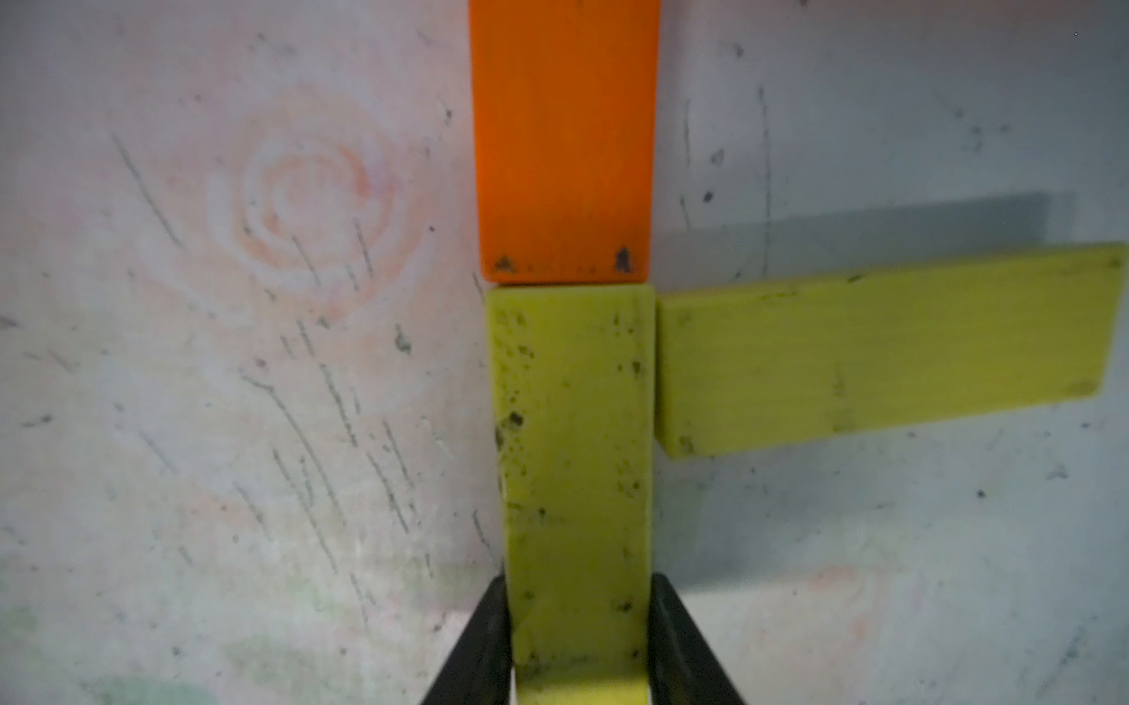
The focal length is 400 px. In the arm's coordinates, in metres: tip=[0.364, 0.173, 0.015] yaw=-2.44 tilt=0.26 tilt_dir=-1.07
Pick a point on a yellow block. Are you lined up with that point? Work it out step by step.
Yellow block: at (590, 615)
Where the gripper would land: (572, 591)
Gap right in the picture ≈ 0.002 m
Gap up in the picture ≈ 0.007 m, after correcting for the viewing angle (in raw pixels, the point is below the landing spot)
Picture right, in the arm's axes = (cos(yaw), sin(yaw)) = (cos(-2.44), sin(-2.44)) = (-0.764, -0.645)
Picture up, in the arm's axes = (-sin(yaw), cos(yaw)) = (0.645, -0.764)
Move = gap right × picture right + gap up × picture up = 0.002 × (-0.764, -0.645) + 0.007 × (0.645, -0.764) = (0.003, -0.007) m
New position = tip + move = (0.364, 0.173) + (0.003, -0.007) = (0.367, 0.166) m
Length of the move = √(0.003² + (-0.007)²) = 0.008 m
Lined up (within 0.02 m)? 0.008 < 0.02, so yes
